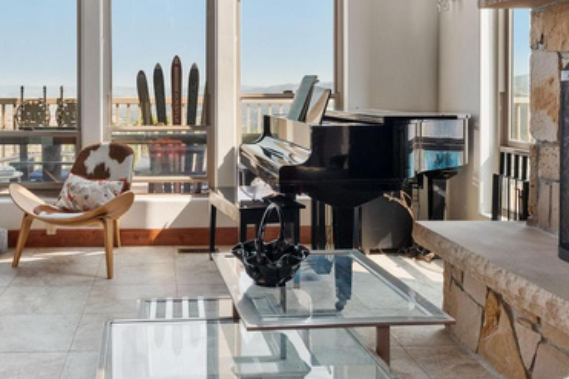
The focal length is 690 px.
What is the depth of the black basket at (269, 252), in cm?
248.8
